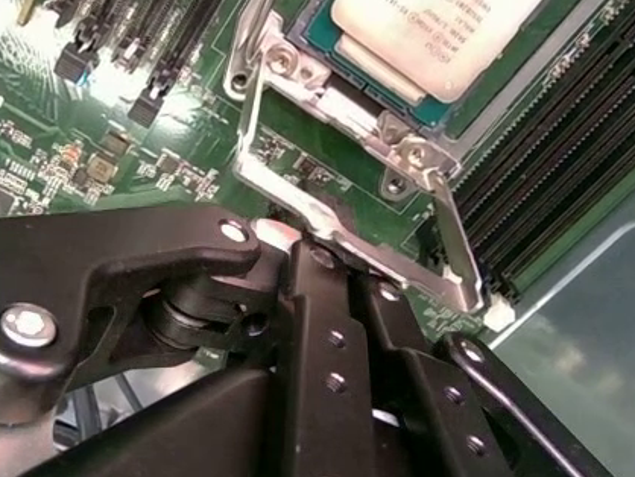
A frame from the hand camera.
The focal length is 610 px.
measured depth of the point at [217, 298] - 11 cm
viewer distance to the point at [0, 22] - 15 cm
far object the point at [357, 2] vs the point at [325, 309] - the point at [357, 2]
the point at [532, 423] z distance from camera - 11 cm
